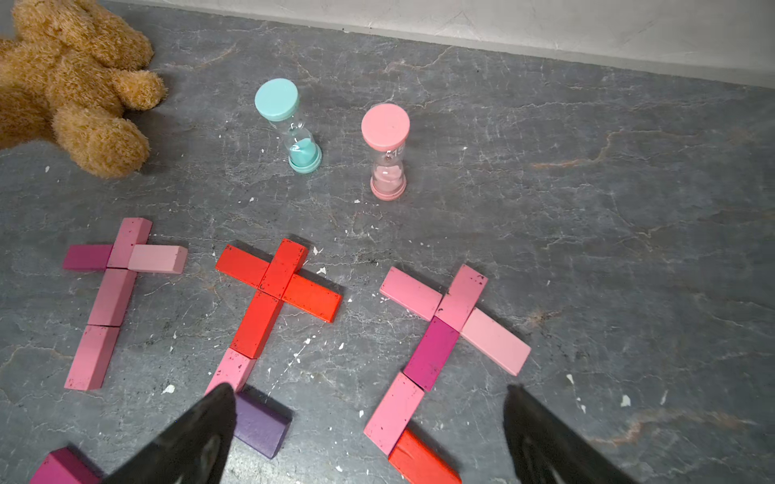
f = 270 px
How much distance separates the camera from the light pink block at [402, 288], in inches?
11.2 in
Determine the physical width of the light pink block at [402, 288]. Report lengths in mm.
29 mm
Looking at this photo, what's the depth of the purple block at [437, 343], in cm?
26.4 cm
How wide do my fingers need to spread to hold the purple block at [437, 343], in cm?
2.9 cm
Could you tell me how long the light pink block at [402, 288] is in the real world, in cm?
5.9 cm
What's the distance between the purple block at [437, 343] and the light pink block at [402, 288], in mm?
61 mm
